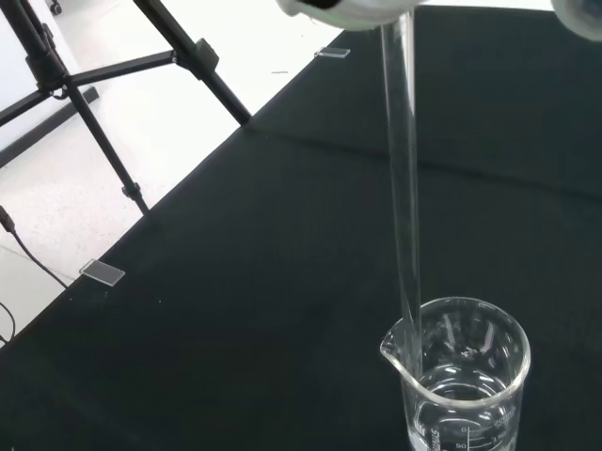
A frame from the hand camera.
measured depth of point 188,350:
45 centimeters
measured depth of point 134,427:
41 centimeters
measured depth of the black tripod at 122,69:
64 centimeters
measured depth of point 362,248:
49 centimeters
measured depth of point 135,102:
217 centimeters
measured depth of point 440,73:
68 centimeters
